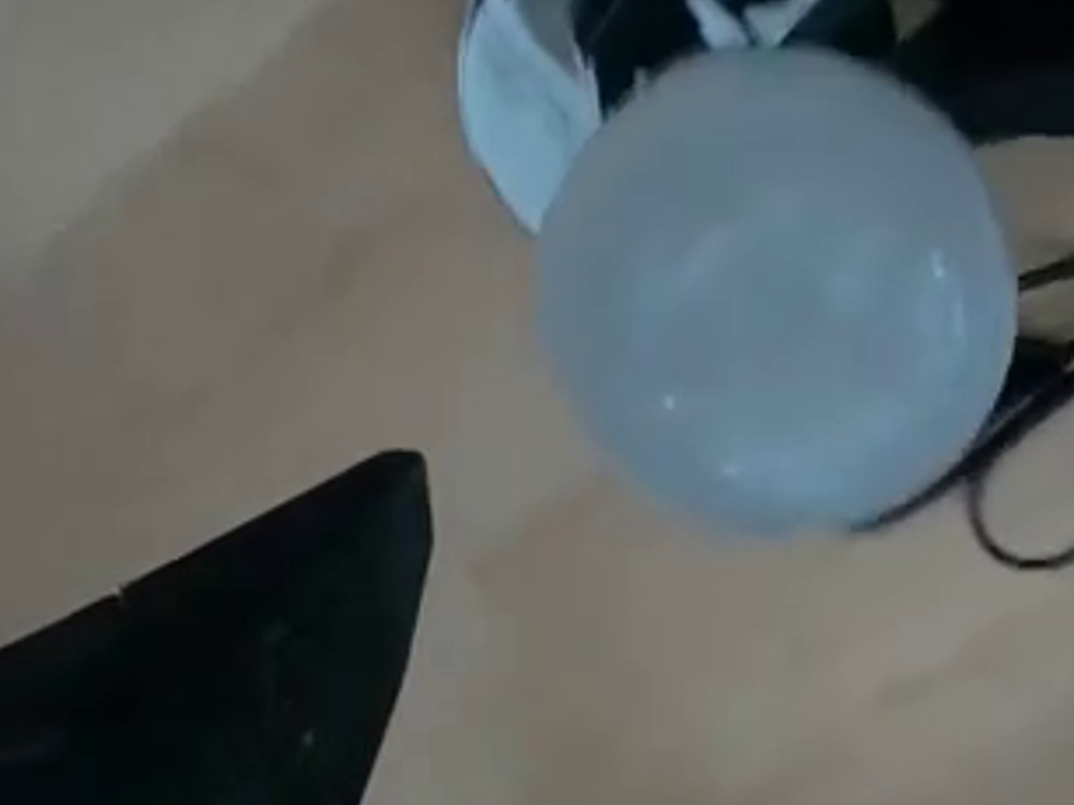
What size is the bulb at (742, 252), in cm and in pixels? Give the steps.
Real size ≈ 5.9 cm
Opposite edges: (610, 120), (949, 459)
Size in the image = √((949 - 610)² + (459 - 120)²) = 479 px
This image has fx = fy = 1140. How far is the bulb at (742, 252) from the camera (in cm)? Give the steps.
Depth = focal length · real size / size in the image = 1140 · 5.9 / 479 = 14.0 cm
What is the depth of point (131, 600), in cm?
7.4
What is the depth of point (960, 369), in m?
0.137
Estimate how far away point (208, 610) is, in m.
0.073
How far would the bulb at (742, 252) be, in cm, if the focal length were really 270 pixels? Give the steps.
Depth = focal length · real size / size in the image = 270 · 5.9 / 479 = 3.3 cm
